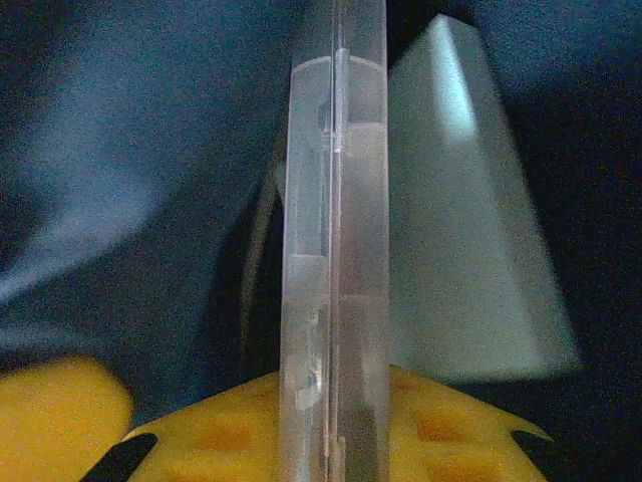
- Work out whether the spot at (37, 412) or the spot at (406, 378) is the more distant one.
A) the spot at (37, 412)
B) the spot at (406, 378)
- B)
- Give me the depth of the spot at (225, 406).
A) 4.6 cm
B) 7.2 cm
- B)
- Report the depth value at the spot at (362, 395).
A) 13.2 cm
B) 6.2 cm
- B)
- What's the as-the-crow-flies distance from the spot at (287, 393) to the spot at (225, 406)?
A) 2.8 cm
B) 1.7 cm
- B)
